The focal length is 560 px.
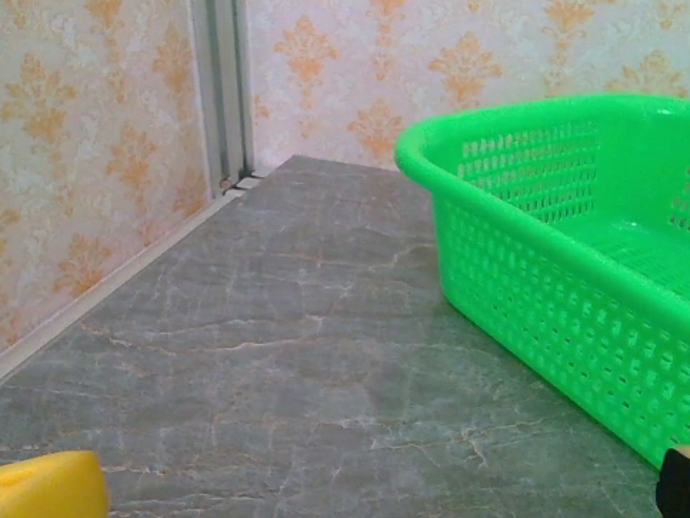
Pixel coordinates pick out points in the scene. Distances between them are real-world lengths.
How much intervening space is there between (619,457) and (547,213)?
0.650ft

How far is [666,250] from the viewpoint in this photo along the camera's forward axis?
0.391m

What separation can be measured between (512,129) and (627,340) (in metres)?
0.184

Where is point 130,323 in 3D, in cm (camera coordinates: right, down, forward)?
(-11.9, 3.6, 31.7)

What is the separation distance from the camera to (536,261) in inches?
9.37

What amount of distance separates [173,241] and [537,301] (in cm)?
25.7

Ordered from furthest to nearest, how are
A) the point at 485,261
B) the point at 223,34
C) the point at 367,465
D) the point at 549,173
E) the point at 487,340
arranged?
the point at 223,34 > the point at 549,173 > the point at 487,340 > the point at 485,261 > the point at 367,465

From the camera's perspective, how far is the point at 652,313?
6.92 inches

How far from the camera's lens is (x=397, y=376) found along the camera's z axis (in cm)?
28.4

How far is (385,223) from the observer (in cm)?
42.9

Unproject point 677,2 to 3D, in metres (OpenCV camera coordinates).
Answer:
(0.238, -0.184, 0.391)

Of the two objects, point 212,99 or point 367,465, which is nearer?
point 367,465

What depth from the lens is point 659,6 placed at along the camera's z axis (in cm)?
39.6

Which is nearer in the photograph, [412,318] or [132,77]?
[412,318]

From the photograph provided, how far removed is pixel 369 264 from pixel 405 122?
0.182 meters

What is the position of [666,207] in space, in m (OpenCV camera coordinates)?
(0.237, -0.038, 0.402)

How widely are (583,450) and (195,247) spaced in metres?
0.273

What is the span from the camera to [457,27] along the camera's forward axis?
0.451 metres

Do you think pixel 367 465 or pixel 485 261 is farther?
pixel 485 261

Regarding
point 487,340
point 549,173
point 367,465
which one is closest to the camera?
point 367,465

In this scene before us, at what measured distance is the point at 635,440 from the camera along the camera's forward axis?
22.9cm

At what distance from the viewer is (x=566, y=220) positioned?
1.325ft

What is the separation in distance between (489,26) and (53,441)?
1.337ft
